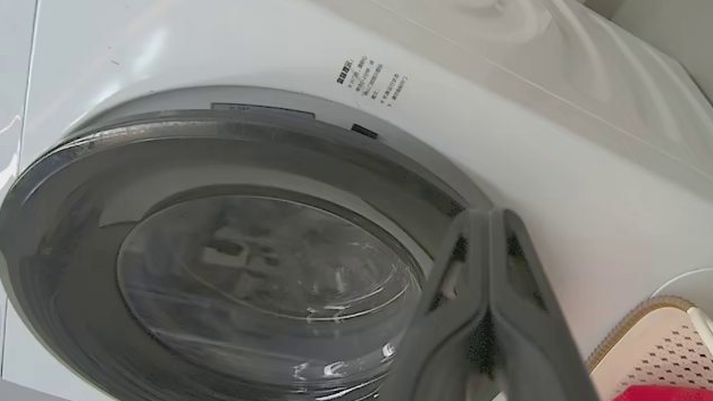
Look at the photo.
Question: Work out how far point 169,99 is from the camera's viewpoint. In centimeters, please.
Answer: 44.5 cm

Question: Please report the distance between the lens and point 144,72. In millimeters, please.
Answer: 442 mm

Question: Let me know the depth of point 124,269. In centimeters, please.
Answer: 58.0 cm

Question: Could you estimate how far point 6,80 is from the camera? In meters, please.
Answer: 0.470 m

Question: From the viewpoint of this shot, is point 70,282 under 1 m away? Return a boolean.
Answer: True

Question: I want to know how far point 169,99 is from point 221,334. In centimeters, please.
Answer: 32.7 cm

